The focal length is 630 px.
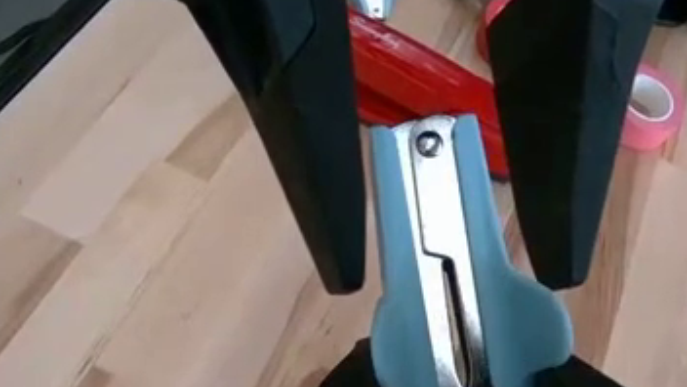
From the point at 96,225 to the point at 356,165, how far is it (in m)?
0.31

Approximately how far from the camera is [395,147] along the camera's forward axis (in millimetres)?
114

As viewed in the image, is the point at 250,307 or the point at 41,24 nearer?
the point at 250,307

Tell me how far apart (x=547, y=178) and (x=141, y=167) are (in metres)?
0.33

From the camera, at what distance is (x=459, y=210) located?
110mm

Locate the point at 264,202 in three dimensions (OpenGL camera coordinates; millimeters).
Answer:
(-48, -6, -405)

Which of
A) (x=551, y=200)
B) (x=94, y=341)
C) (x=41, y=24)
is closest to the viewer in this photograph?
(x=551, y=200)

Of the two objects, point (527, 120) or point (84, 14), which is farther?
point (84, 14)

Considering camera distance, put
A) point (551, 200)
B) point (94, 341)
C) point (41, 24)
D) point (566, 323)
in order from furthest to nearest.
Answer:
point (41, 24) > point (94, 341) > point (551, 200) > point (566, 323)

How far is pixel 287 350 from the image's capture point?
1.171ft

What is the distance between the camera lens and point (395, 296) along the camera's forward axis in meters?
0.10

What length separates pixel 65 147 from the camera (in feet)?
1.34

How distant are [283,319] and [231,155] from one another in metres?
0.12

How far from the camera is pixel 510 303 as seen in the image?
3.93 inches

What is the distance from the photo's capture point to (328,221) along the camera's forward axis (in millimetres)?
106

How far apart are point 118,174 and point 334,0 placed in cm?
32.6

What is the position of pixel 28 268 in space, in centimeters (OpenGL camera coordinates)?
(-17.4, -4.3, -36.7)

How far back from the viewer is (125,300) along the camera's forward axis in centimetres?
36.3

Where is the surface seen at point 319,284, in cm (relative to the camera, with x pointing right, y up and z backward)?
(-1.4, -5.5, -38.0)

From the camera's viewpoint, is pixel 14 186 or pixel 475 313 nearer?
pixel 475 313

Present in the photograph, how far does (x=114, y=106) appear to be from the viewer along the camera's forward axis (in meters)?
0.43

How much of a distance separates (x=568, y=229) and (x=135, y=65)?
389 mm

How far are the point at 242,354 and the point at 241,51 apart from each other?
0.26 meters
